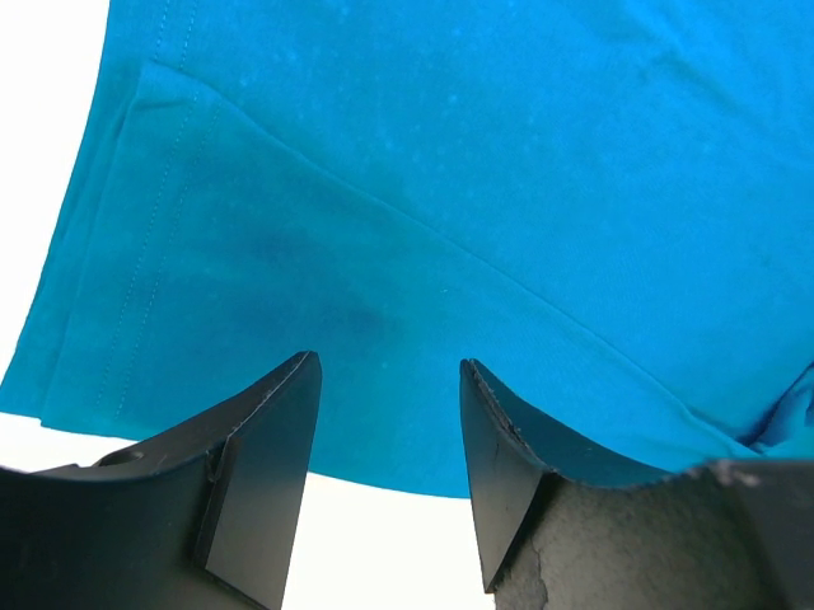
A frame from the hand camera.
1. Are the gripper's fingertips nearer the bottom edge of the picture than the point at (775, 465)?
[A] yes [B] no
B
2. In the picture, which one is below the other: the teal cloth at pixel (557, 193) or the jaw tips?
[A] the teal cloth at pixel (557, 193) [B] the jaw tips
B
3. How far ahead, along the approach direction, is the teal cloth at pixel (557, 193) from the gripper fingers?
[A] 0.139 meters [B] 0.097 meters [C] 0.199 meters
B
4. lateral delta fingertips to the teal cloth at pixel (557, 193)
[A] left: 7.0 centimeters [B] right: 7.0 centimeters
B
